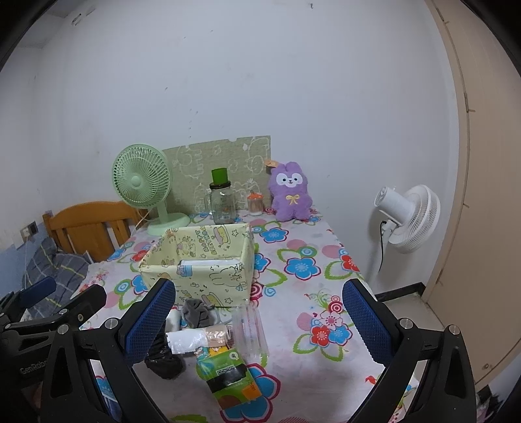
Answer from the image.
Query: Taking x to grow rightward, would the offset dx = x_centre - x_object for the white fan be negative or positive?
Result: negative
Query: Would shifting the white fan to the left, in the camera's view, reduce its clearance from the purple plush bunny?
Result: yes
